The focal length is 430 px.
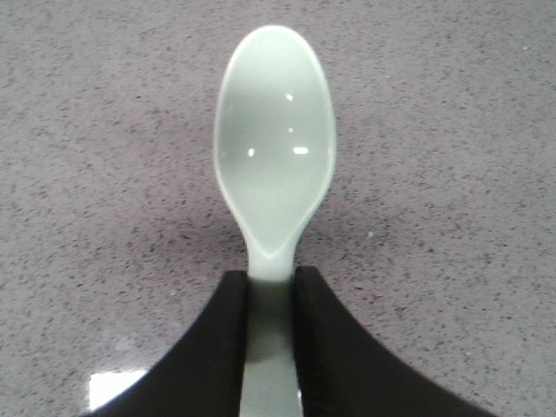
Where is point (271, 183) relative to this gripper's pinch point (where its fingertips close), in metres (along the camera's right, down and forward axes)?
(0.001, -0.032, 0.005)

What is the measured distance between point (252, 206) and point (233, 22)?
0.28 metres

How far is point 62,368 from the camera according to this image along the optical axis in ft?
0.96

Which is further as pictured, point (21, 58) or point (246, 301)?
point (21, 58)

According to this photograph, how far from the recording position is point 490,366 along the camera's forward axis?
1.026ft

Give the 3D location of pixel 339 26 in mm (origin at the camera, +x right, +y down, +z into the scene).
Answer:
(59, -138, 363)

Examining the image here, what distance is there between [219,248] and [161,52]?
0.16 meters

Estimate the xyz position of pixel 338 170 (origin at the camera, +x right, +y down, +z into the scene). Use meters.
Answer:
(0.055, -0.016, 0.336)

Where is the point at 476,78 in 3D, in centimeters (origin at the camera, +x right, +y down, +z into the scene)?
(17.3, -9.3, 36.0)

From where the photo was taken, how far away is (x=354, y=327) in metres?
0.09

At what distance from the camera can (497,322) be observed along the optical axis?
0.32 metres

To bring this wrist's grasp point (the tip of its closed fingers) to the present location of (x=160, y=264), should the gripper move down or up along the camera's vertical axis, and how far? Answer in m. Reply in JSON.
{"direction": "down", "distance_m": 0.023}

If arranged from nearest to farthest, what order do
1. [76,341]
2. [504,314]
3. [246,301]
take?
[246,301] < [76,341] < [504,314]

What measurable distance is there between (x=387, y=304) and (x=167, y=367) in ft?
0.89

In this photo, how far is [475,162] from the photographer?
345 mm

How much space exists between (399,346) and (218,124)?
0.25 meters

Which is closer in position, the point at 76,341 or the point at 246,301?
the point at 246,301

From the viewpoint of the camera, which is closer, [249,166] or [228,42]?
[249,166]

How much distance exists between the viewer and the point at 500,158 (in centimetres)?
34.6

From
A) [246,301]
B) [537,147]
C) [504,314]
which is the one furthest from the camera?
[537,147]

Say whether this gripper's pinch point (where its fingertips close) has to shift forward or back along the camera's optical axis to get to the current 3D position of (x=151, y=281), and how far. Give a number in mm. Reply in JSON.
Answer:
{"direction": "forward", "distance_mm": 188}

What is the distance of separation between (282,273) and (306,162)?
0.114ft

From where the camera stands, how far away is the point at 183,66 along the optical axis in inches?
13.59

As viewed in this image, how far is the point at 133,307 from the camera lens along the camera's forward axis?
0.998ft

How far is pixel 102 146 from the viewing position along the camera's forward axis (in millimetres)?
327

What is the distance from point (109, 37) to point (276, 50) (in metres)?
0.27

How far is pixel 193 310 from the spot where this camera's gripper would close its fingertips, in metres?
0.20
